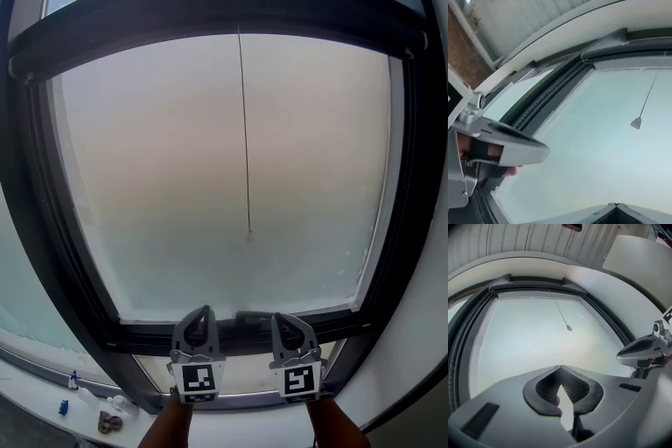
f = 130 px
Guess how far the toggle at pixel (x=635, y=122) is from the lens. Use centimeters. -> 28.9
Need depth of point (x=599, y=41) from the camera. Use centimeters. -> 81.3
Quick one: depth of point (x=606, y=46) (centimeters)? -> 84.9
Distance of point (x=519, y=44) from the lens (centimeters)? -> 241.1
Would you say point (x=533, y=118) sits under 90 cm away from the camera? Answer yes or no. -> yes
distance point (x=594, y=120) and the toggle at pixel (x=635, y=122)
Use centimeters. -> 13.2
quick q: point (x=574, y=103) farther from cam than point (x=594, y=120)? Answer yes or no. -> yes
